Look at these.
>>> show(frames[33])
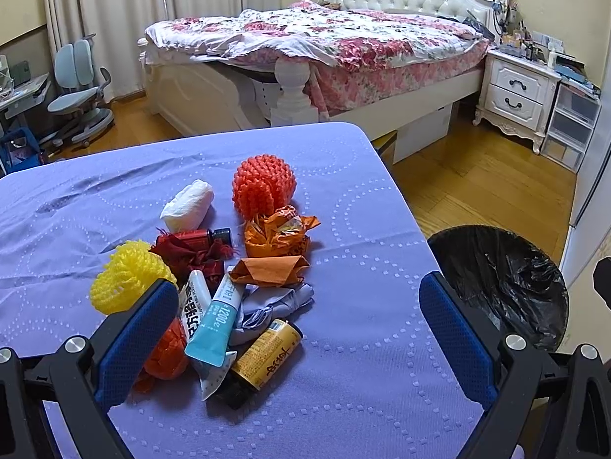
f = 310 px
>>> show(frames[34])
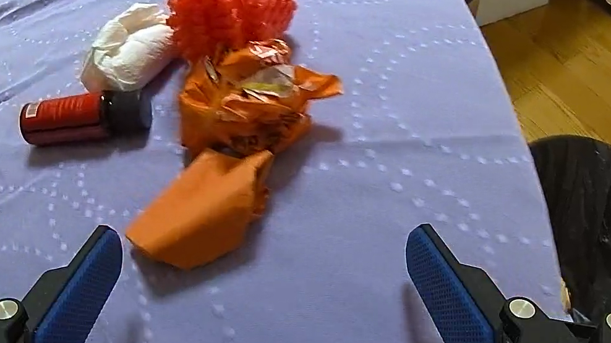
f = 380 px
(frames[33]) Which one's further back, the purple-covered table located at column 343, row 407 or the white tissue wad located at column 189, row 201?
The white tissue wad
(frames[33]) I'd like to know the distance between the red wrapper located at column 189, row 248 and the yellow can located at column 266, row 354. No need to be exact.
12 cm
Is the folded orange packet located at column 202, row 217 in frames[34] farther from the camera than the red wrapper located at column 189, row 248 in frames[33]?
No
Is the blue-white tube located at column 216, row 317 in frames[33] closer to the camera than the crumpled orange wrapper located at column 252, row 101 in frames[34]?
No
